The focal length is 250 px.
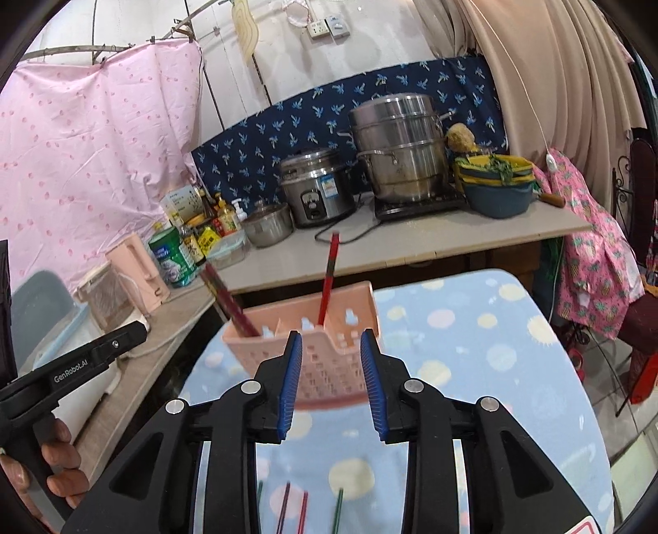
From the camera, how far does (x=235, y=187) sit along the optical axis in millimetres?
1174

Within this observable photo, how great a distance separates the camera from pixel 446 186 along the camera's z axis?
0.71 metres

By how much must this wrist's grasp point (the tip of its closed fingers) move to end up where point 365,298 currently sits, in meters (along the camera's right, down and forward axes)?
(0.040, -0.011, 0.171)

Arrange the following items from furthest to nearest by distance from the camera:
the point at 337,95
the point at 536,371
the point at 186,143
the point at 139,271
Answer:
the point at 186,143
the point at 337,95
the point at 139,271
the point at 536,371

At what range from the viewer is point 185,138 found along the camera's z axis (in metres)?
0.98

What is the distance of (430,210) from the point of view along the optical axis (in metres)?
0.69

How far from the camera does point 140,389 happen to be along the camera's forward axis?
1.175 feet

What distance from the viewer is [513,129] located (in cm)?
66.6

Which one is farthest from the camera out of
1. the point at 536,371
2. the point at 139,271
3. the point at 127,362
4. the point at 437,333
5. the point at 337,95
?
the point at 337,95

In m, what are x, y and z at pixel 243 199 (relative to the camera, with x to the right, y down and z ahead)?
(-0.452, -0.399, 1.223)

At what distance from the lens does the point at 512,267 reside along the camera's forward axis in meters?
0.63

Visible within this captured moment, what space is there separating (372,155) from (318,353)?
0.60 meters

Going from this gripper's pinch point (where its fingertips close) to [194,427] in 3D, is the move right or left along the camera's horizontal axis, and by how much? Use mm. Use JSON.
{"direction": "left", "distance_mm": 44}

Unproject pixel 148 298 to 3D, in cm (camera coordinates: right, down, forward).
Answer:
(-56.8, 6.8, 64.4)

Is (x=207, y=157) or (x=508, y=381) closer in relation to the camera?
(x=508, y=381)

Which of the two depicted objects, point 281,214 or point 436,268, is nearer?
point 436,268

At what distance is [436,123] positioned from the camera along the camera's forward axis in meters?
0.59

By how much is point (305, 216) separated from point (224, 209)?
0.41m

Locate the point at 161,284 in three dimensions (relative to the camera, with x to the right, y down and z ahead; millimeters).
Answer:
(-552, 28, 697)

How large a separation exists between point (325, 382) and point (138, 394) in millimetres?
382

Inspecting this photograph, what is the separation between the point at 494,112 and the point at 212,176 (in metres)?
1.33

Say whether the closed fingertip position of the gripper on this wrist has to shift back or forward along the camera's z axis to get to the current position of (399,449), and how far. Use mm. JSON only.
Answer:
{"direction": "forward", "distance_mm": 108}

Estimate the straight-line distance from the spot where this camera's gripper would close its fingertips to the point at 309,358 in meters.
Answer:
0.16

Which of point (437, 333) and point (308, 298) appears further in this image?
point (437, 333)

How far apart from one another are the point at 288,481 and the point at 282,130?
3.812ft

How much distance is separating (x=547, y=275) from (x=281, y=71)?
1.39m

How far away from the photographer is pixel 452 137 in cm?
68.1
